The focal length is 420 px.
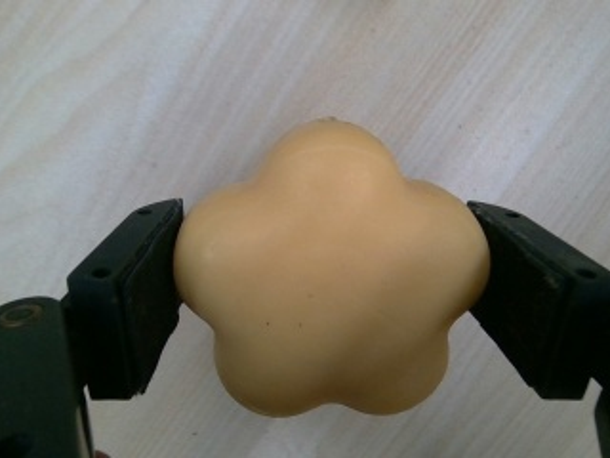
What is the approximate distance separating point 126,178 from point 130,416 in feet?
0.29

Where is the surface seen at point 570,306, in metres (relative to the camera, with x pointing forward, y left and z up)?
(0.068, -0.044, -0.013)

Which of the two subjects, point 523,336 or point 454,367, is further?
point 454,367

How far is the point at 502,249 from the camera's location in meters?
0.09

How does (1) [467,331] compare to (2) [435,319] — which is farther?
(1) [467,331]

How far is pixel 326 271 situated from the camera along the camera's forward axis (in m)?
0.07

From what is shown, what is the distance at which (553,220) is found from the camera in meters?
0.15

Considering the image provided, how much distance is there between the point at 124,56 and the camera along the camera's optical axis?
145mm

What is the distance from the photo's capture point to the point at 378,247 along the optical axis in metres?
0.07

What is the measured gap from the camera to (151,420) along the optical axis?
150 mm

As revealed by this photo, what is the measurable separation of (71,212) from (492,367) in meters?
0.16

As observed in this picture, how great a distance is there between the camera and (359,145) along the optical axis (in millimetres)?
71

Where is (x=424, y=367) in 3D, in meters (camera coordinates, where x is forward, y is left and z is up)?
(0.077, -0.022, -0.026)

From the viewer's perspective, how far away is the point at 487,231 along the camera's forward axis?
0.09 metres

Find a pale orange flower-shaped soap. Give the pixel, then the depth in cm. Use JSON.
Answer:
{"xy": [332, 277], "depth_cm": 6.9}

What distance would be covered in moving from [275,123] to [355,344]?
0.10m

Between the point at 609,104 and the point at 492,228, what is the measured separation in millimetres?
105

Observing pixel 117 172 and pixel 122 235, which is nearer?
pixel 122 235
